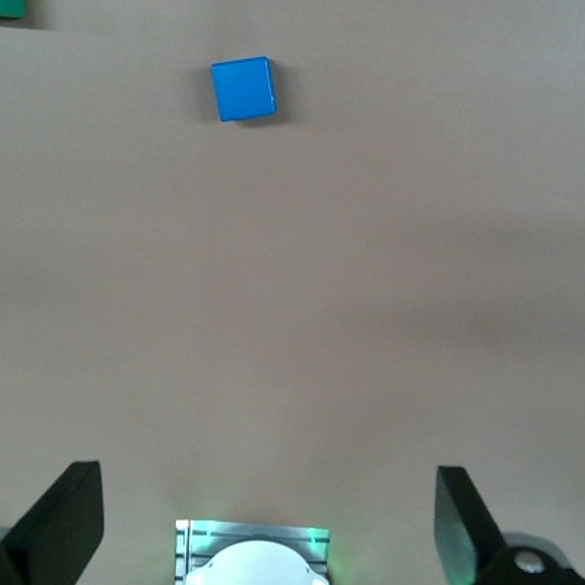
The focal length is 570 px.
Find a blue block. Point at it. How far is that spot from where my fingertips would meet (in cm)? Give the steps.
Where the fingertips would meet: at (275, 478), depth ≈ 16.4 cm
Blue block: at (242, 82), depth ≈ 49.7 cm
Ahead = object depth − fingertip depth = 49.7 − 16.4 = 33.3 cm
Right of the fingertips ≈ -5.1 cm
Down from the fingertips ≈ -22.6 cm
Straight-line distance = √(ahead² + right² + down²) = √(33.3² + (-5.1)² + (-22.6)²) = 40.6 cm
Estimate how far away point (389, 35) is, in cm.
53.1
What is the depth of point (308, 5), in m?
0.520
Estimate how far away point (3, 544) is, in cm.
11.2
